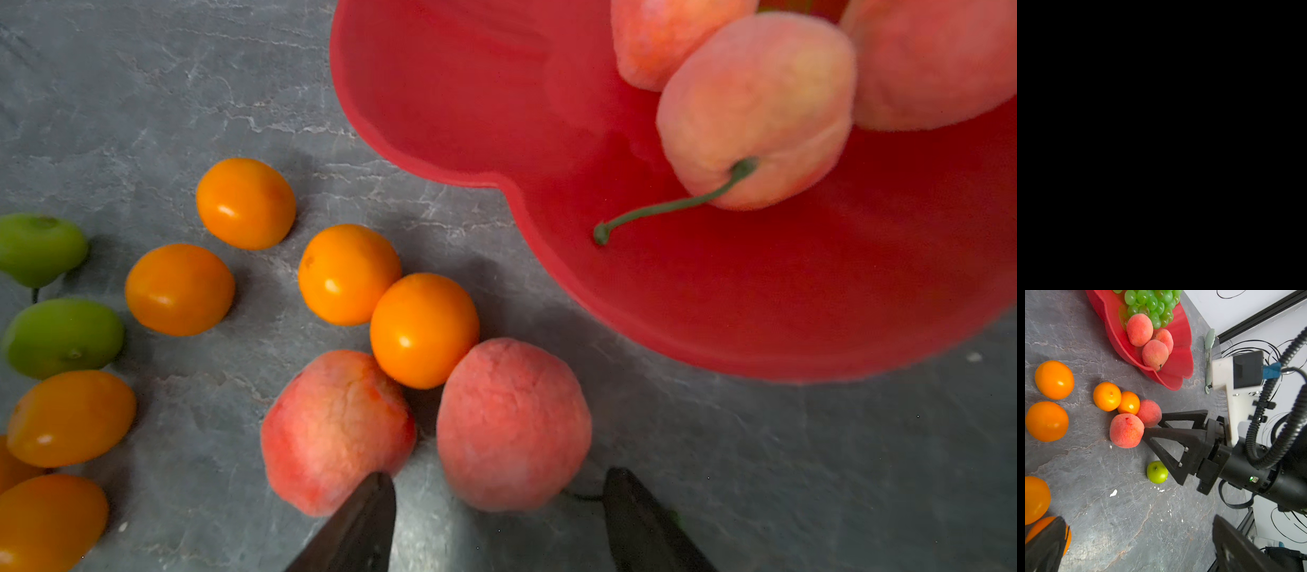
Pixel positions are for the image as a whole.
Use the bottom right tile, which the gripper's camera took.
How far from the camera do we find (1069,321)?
0.172m

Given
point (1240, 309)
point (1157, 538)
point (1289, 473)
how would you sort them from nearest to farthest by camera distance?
1. point (1289, 473)
2. point (1157, 538)
3. point (1240, 309)

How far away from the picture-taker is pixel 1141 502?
220 millimetres

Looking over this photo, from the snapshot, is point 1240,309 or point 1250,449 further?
point 1240,309

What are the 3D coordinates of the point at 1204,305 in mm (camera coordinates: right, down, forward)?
(140, -445, 636)

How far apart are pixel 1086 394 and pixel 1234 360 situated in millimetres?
163

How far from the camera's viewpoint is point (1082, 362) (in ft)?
0.584

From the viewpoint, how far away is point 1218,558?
93 millimetres

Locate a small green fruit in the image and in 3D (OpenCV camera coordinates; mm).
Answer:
(1156, 472), at (-15, 55, 225)

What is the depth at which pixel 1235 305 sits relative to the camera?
26.51 inches

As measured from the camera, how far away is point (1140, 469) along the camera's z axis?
23.0 cm

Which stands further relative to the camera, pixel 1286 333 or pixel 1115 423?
pixel 1286 333

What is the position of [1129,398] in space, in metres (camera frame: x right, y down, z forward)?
(-0.047, -0.039, 0.196)

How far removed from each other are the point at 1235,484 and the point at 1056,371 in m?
0.229

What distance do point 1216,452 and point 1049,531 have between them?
153mm

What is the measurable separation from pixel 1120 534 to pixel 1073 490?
8.2cm

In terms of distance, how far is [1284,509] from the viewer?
221mm

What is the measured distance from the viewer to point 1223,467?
0.589 ft
